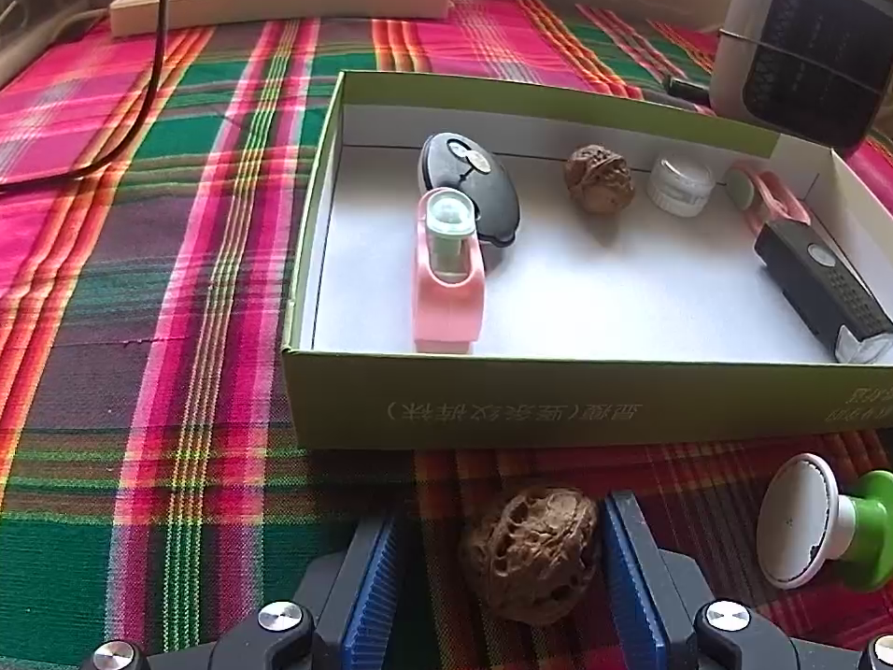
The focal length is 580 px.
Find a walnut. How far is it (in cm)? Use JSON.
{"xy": [531, 554], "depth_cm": 10.5}
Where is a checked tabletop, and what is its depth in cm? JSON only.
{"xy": [35, 379], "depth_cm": 12.7}
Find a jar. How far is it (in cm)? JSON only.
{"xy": [681, 183], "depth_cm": 22.0}
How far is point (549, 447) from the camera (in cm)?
14.6
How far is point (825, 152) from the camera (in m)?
0.247
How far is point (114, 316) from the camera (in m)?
0.147
